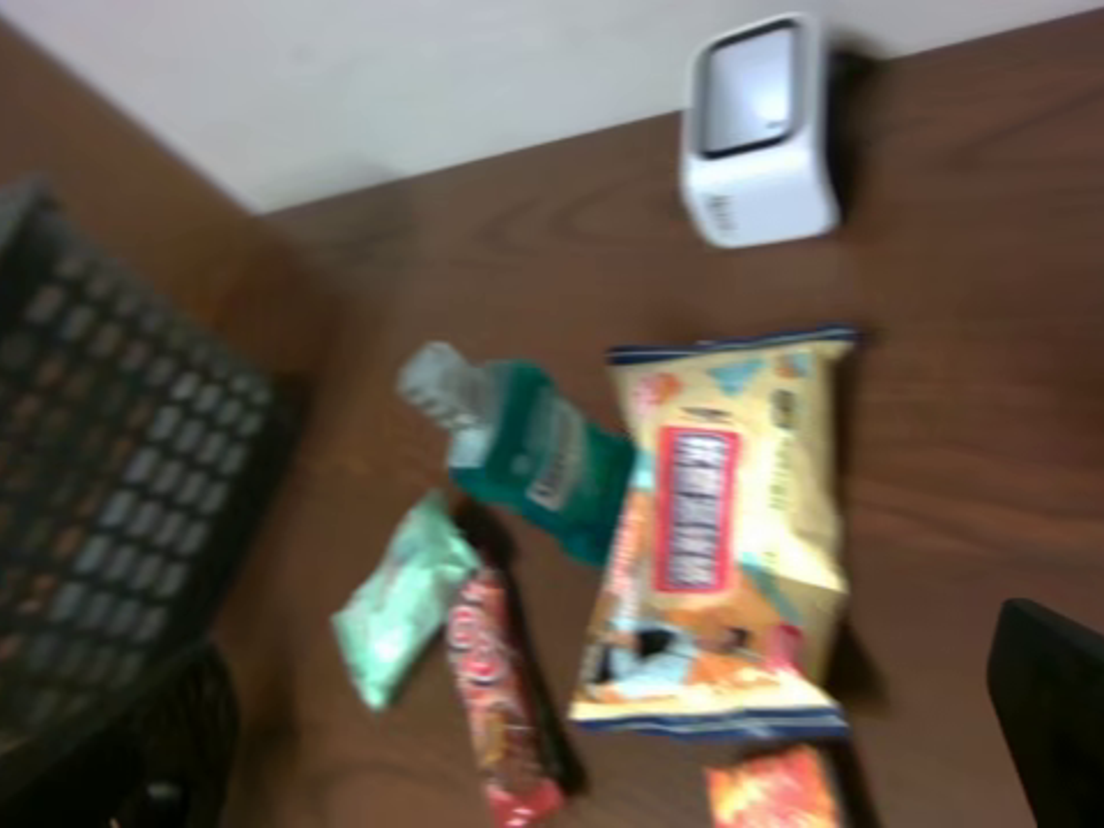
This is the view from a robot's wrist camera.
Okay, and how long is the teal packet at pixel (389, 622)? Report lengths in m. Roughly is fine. approximately 0.12 metres
